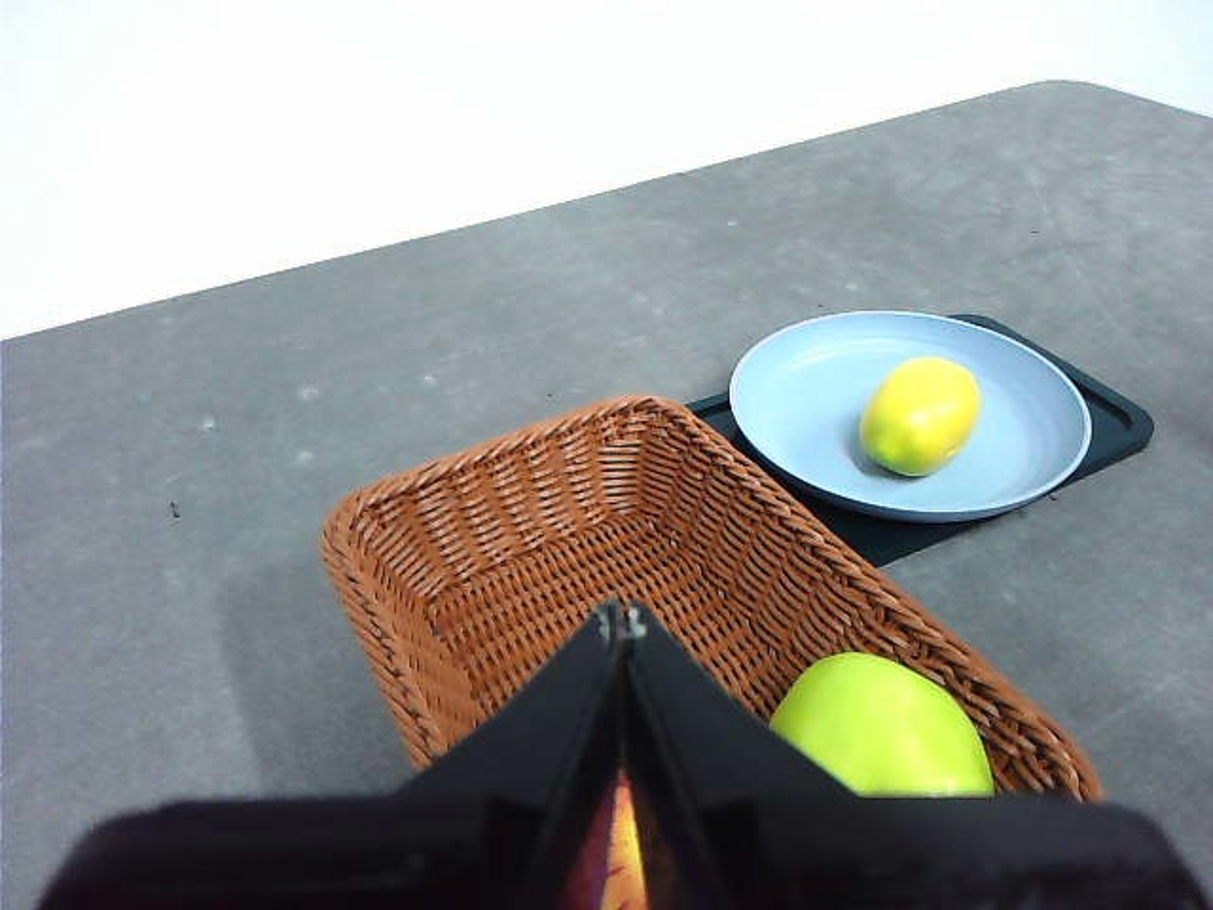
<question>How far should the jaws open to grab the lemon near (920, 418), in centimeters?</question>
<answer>~5.4 centimeters</answer>
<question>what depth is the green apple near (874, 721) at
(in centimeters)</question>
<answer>~27.7 centimeters</answer>
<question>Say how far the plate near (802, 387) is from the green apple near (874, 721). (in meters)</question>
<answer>~0.306 meters</answer>
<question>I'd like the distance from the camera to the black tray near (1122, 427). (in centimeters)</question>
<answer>~51.7 centimeters</answer>
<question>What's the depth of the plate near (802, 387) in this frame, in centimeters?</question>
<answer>~55.2 centimeters</answer>
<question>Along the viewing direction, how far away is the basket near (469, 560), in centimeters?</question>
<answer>~43.5 centimeters</answer>
